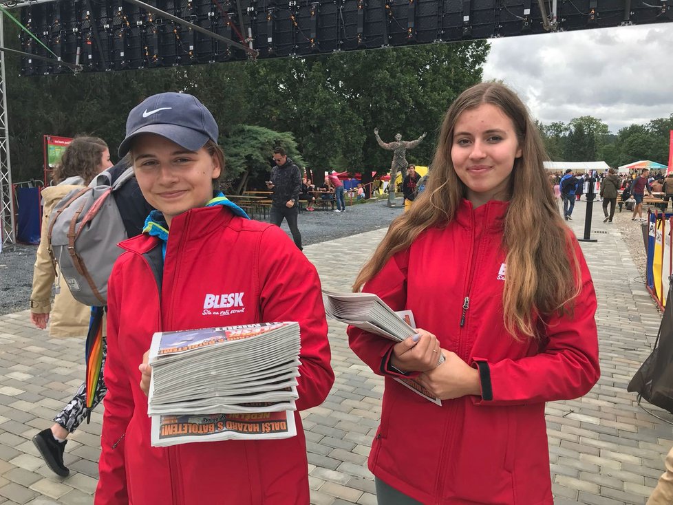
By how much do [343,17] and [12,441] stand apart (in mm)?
9550

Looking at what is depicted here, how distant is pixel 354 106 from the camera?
31266mm

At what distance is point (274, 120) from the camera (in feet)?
94.4

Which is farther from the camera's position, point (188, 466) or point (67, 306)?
point (67, 306)

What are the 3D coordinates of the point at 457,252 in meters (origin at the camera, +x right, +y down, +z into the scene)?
(0.37, 0.00, 1.58)

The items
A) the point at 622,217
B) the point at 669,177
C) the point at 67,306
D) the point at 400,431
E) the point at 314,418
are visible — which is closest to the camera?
the point at 400,431

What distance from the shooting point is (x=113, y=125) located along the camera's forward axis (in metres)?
15.3

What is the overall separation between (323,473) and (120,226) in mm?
1934

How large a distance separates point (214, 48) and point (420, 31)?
15.6 ft

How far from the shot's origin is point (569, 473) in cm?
327

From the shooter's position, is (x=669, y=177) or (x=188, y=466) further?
(x=669, y=177)

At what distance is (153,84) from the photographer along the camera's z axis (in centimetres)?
1677

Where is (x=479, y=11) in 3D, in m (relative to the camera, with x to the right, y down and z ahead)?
(2.71, -4.55, 9.73)

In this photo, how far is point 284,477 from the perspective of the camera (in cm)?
138

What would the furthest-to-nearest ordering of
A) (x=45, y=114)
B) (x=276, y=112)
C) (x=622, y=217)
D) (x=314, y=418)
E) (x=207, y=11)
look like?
(x=276, y=112)
(x=622, y=217)
(x=45, y=114)
(x=207, y=11)
(x=314, y=418)

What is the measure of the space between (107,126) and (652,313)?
575 inches

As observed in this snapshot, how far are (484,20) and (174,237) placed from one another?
994cm

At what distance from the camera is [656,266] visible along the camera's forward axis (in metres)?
7.52

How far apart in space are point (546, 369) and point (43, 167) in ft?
53.6

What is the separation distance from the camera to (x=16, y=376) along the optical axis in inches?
183

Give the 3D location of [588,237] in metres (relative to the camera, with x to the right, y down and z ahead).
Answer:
(7.01, -0.43, 14.37)

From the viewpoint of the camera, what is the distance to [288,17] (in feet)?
35.9

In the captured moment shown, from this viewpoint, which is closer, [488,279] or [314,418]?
[488,279]
